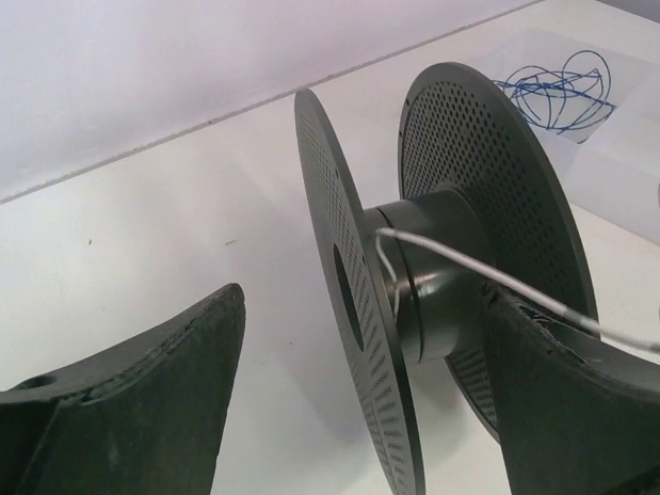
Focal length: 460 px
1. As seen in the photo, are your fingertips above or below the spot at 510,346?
The fingertips appear above the spot at 510,346 in the photo.
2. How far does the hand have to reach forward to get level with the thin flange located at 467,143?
0.061 m ahead.
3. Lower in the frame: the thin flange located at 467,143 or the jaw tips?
The jaw tips are lower in the frame.
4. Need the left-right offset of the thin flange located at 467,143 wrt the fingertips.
Should be 0.042 m to the right.
